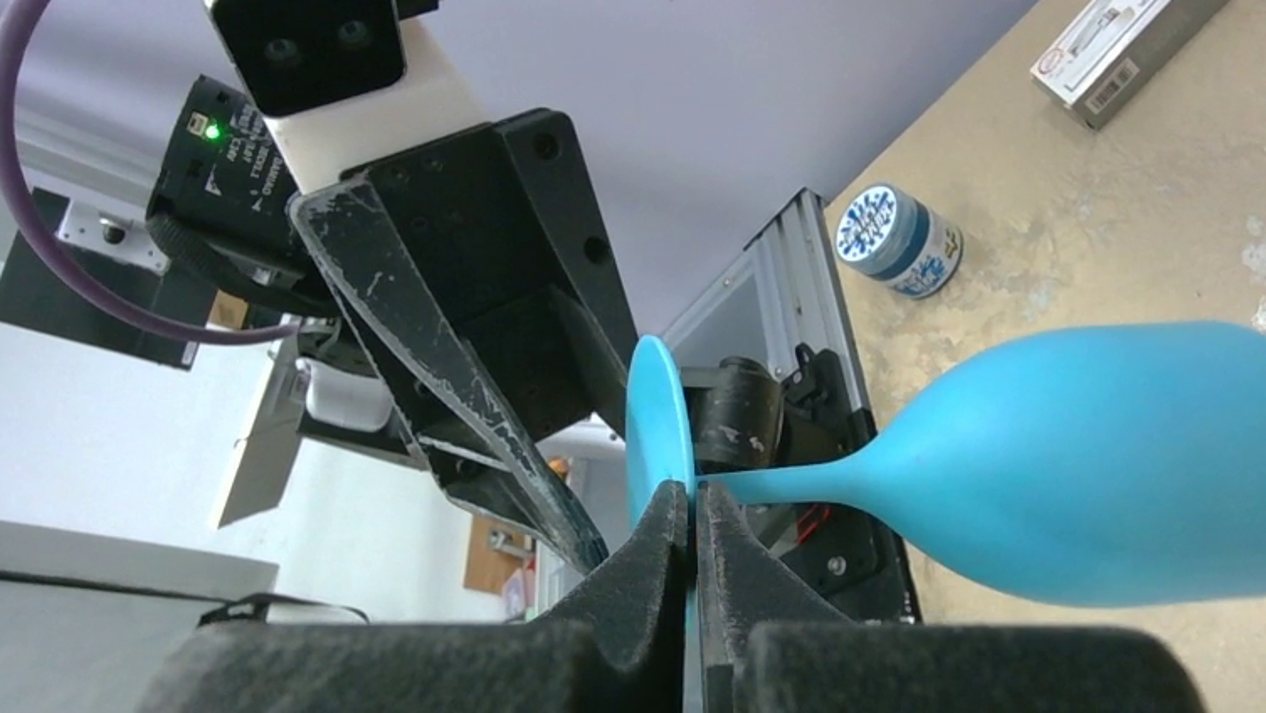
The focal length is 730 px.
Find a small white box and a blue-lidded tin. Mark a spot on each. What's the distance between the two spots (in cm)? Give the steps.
Small white box: pixel (1120, 41), depth ≈ 43.3 cm
Blue-lidded tin: pixel (898, 242), depth ≈ 51.0 cm
Offset in the image plane ≈ 15.4 cm
Depth offset = 51.0 - 43.3 = 7.7 cm
Straight-line distance = √(offset in the image plane² + depth offset²) = √(15.4² + 7.7²) = 17.2 cm
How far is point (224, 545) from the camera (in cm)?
230.1
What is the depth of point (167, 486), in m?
2.276
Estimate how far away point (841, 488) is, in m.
0.180
